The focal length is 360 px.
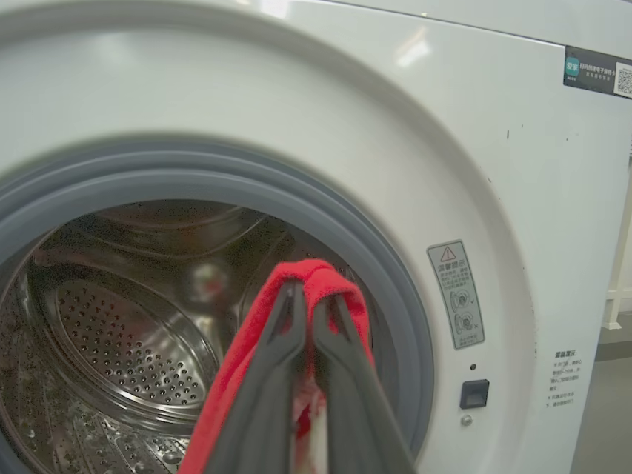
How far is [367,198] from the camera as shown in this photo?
0.680 ft

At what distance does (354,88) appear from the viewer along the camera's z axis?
0.649 ft

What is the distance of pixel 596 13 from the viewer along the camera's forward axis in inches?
8.22

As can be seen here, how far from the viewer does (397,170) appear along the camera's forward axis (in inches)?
8.27

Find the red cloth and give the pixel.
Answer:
(320, 276)

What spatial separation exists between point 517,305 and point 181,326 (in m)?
0.456

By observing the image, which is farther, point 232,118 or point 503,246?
point 503,246

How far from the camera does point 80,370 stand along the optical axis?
0.484 meters

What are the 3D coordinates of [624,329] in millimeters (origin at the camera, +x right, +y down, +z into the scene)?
(1196, 360, 1367)

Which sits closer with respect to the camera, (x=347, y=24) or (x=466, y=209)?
(x=347, y=24)

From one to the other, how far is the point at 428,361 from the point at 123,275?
17.68 inches

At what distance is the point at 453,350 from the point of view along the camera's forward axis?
23.6 centimetres

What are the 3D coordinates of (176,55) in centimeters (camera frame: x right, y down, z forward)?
(-6.8, -8.8, 17.6)

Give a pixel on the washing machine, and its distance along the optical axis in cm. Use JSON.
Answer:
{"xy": [501, 154], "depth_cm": 20.6}

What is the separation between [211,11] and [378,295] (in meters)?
0.171

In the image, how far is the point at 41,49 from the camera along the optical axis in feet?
0.536

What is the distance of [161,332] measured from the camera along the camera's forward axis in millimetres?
528

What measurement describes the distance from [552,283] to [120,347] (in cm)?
53.9
